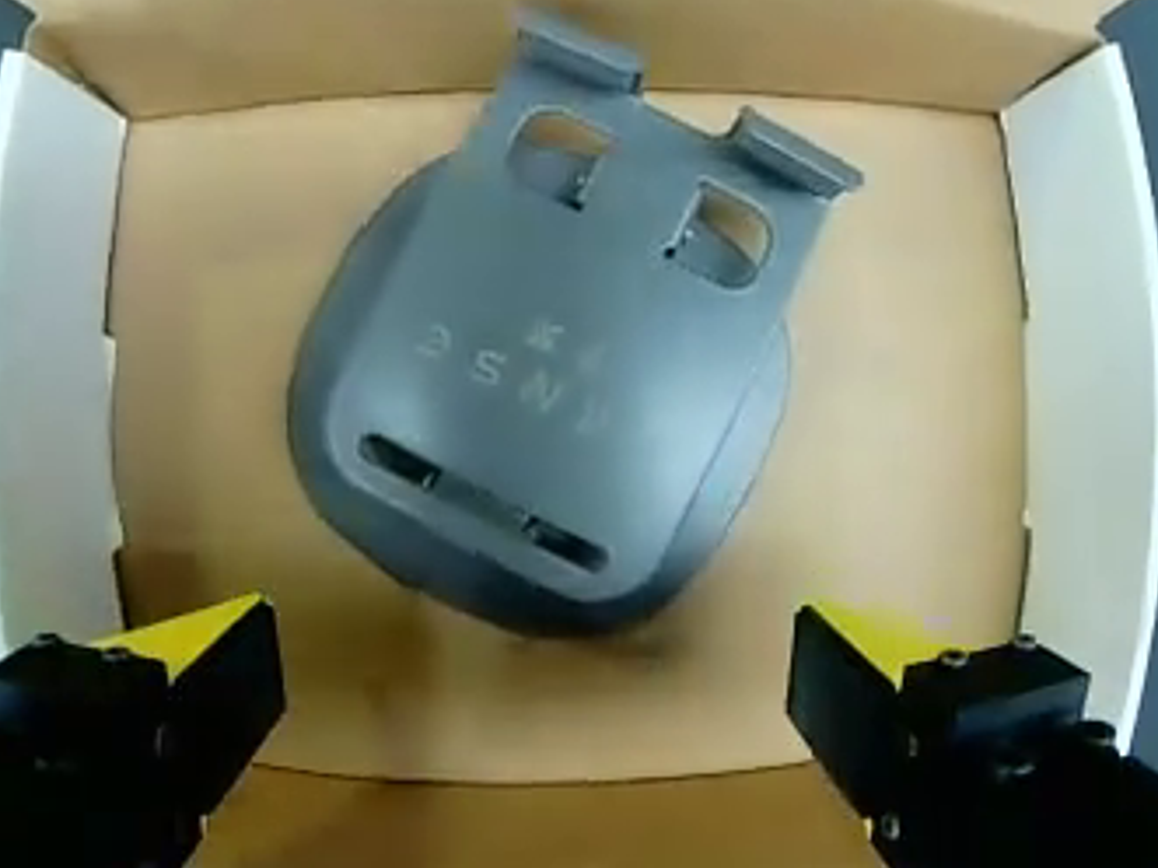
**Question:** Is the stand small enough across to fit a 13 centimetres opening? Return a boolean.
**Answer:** true

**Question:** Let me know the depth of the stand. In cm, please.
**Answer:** approx. 10.7 centimetres

